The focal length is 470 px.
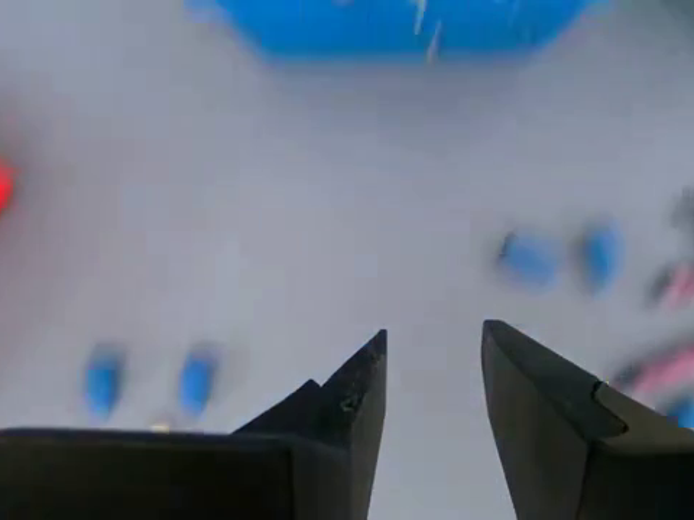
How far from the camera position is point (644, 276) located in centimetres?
18.3

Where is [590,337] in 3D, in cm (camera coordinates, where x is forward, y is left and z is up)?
(18.3, -9.9, -3.1)

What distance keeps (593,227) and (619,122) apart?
49 millimetres

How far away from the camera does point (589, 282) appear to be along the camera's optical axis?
18.6 centimetres

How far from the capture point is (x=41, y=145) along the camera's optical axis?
22.1 centimetres

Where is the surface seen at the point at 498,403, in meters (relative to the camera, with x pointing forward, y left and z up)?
(0.090, -0.030, -0.028)

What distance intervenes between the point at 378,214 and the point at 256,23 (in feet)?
0.290

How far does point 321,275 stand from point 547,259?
0.094m

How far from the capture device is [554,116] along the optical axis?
19.7 centimetres

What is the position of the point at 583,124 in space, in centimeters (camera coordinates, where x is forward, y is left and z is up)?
(19.5, -10.2, 5.9)

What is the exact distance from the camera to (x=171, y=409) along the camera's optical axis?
0.198m

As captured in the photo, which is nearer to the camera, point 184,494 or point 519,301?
point 184,494

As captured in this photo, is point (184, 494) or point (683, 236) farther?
point (683, 236)

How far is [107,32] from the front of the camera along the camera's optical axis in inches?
8.87

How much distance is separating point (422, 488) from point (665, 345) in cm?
11.4

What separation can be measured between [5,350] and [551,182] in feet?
0.802

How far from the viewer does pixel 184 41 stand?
0.221 metres

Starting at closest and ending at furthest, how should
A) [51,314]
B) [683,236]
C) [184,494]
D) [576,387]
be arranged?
[184,494]
[576,387]
[683,236]
[51,314]

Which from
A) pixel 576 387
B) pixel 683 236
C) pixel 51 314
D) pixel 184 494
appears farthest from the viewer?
pixel 51 314

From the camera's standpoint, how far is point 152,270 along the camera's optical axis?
0.207 metres

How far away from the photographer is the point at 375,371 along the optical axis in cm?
7.9

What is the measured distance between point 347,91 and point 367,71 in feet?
0.043

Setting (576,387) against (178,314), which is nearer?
(576,387)
